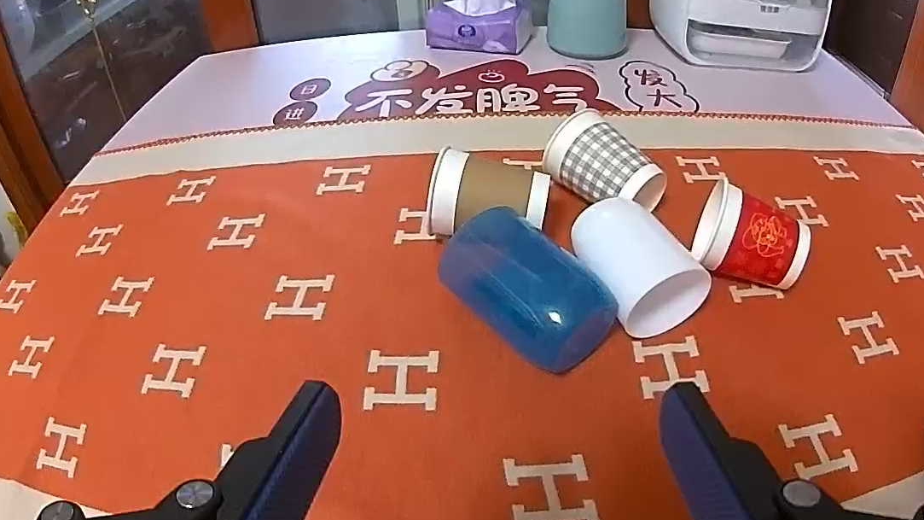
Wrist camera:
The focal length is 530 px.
> Length of the grey checked paper cup seen at (603,160) (longest side)? (in cm) Tell me briefly.
Best guess, 10.1 cm.
> Length of the blue plastic cup seen at (526,296) (longest side)? (in cm) Tell me briefly.
Best guess, 11.6 cm.
> What's the actual width across the grey checked paper cup seen at (603,160)? (in cm) Tell me briefly.
Best guess: 5.9 cm.
> What is the distance between the camera and the red paper cup seen at (752,236)? (in cm) Tell me briefly.
Maybe 34.2 cm.
> Need depth of the brown paper cup seen at (488,198) from the camera. (in cm) Tell me briefly.
That's 37.1 cm.
> Taking depth into account, what's the distance between the grey checked paper cup seen at (603,160) and the brown paper cup seen at (488,198)? (in cm) Tell me briefly.
They're about 10.1 cm apart.
> Tell me which of the white cup seen at (642,266) and the teal canister is more distant from the lens. Tell me briefly.
The farther one is the teal canister.
> Do you think the grey checked paper cup seen at (603,160) or the blue plastic cup seen at (526,296) is closer to the camera? Tell me briefly.
The nearer one is the blue plastic cup.
